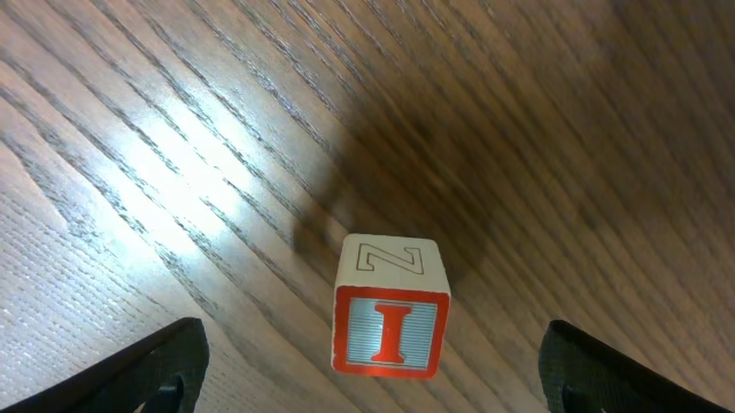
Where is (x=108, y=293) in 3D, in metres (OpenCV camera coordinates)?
(-0.097, 0.032, 0.137)

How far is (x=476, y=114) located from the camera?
111mm

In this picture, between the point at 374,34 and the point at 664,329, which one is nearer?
the point at 374,34

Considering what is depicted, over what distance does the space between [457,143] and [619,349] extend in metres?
0.104

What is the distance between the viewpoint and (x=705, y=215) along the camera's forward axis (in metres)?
0.122

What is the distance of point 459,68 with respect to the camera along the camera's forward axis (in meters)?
0.107

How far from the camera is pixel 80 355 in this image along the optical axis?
0.487 ft

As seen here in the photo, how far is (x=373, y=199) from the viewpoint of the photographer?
121 millimetres

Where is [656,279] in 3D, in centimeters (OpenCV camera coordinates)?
(10.1, 2.5, 13.0)

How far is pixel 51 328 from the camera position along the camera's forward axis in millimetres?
144

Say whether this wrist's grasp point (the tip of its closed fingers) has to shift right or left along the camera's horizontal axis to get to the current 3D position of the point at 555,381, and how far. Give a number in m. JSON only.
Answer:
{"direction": "right", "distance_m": 0.045}

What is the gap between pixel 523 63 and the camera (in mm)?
107

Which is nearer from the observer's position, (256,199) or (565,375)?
(565,375)

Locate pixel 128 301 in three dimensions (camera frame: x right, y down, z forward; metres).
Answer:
(-0.091, 0.035, 0.138)

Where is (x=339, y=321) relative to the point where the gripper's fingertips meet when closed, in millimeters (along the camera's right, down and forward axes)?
(-8, -3, 6)

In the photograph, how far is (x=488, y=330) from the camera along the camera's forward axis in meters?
0.139

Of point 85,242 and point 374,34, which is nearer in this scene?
point 374,34

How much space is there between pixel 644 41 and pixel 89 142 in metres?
0.170

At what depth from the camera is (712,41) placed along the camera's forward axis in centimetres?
10.4

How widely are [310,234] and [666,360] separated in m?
0.145

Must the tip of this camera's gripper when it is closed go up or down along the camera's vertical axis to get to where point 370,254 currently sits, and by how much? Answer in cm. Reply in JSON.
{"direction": "up", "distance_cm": 2.0}

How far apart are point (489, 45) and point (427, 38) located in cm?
1.8

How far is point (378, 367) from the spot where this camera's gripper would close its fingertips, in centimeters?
1.7

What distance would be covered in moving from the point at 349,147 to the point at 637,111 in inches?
3.43

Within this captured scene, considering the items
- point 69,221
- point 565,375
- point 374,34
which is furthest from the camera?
point 69,221

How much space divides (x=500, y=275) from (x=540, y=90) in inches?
2.47

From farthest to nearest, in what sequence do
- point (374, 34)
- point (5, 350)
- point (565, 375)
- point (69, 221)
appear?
point (5, 350), point (69, 221), point (374, 34), point (565, 375)
